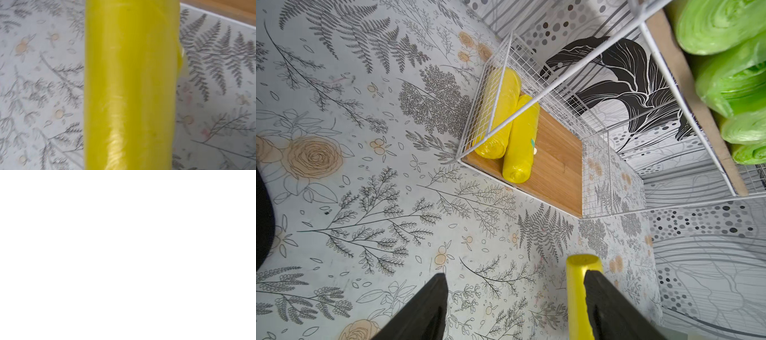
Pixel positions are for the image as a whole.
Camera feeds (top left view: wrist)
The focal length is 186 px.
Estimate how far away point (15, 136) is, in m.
0.195
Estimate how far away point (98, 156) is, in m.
0.071
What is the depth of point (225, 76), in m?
0.195
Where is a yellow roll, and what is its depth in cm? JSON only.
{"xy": [130, 98], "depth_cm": 7.0}
